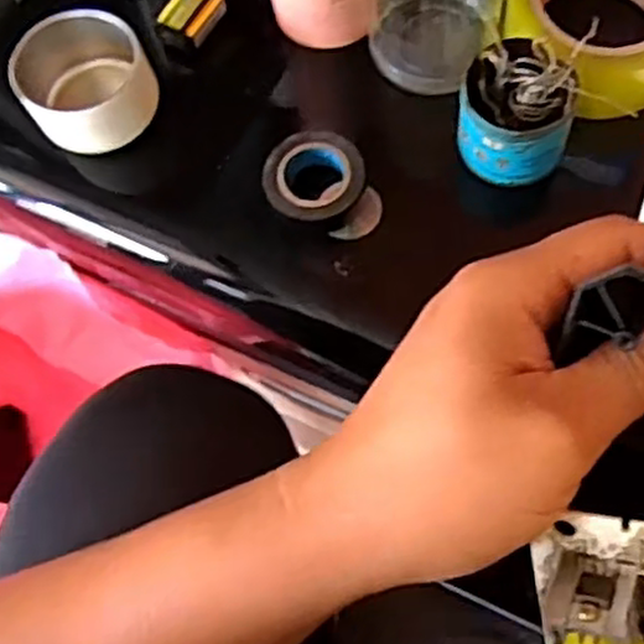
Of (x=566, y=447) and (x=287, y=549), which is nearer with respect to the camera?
(x=566, y=447)

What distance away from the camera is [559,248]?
0.787 ft

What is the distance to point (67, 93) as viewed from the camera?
480mm

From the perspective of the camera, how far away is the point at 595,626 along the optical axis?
22.2 cm

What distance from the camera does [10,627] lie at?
265 millimetres

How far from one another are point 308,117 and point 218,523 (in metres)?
0.387

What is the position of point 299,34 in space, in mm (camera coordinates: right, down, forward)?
(-12, -164, 471)

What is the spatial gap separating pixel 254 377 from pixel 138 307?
13.2 centimetres

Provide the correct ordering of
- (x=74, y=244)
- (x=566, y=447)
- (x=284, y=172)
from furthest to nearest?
(x=74, y=244) → (x=284, y=172) → (x=566, y=447)

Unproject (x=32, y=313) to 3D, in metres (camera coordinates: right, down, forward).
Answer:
(-0.196, -0.007, 0.601)

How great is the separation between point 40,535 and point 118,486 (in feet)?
0.116

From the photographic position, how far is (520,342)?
228 millimetres

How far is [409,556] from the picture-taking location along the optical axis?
22.6 cm

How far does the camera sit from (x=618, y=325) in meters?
0.222

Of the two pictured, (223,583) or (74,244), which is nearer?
(223,583)

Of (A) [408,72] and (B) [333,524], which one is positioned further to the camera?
(A) [408,72]

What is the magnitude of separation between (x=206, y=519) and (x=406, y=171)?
0.347 meters

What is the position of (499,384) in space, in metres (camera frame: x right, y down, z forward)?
(0.048, 0.017, 0.220)

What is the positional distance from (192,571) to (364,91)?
353 millimetres

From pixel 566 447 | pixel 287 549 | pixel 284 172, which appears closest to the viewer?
pixel 566 447

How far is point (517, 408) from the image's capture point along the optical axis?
0.705ft

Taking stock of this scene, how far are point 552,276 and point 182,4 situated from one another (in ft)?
1.085

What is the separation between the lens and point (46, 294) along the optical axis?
0.579 meters
